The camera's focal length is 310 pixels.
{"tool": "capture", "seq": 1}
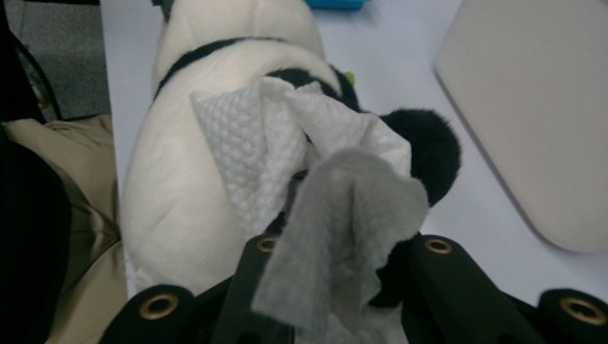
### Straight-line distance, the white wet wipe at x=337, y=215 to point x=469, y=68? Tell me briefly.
27.9 centimetres or so.

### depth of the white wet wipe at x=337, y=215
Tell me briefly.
8.3 centimetres, roughly.

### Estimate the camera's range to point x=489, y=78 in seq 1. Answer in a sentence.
I'd say 27.1 centimetres.

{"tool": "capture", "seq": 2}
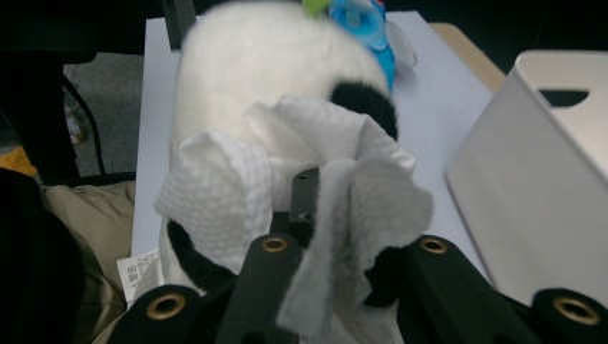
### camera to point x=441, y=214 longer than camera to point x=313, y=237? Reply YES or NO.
YES

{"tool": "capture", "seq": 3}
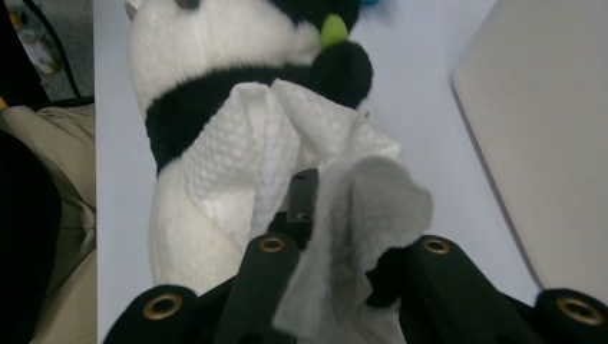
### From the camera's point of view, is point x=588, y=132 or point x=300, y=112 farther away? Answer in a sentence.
Point x=588, y=132 is the farther one.

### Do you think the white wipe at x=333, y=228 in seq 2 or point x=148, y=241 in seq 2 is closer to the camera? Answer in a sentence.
The white wipe at x=333, y=228 in seq 2 is the nearer one.

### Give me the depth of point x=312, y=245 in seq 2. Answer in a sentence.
The depth is 7.9 centimetres.

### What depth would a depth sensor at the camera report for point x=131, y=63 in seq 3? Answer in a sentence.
It's roughly 14.4 centimetres from the lens.

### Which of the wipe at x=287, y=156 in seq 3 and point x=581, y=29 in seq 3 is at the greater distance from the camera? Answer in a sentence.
I think point x=581, y=29 in seq 3.

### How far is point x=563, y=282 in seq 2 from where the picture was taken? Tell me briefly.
21.7 centimetres, roughly.

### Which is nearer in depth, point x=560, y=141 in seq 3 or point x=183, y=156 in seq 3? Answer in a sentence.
That's point x=183, y=156 in seq 3.

